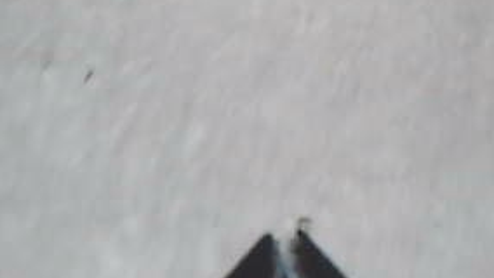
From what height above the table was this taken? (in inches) about 15.9 inches
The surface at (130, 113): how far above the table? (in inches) about 0.0 inches
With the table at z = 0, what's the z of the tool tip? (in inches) about 10.6 inches
